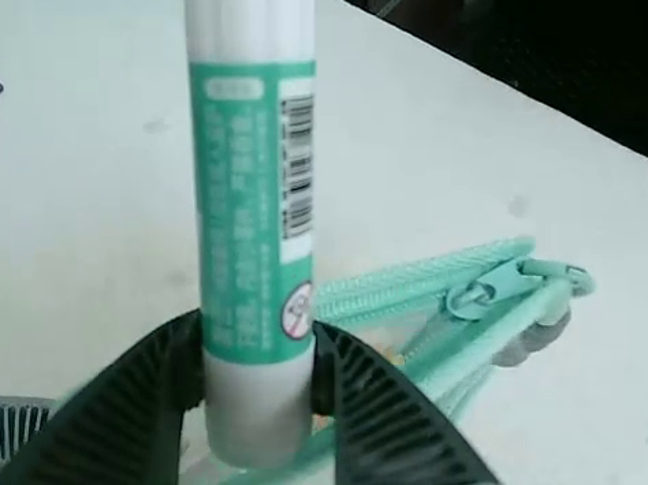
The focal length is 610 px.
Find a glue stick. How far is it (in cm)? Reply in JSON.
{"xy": [250, 21], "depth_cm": 9.8}
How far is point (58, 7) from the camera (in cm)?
50.7
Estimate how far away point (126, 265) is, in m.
0.37
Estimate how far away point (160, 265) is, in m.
0.37
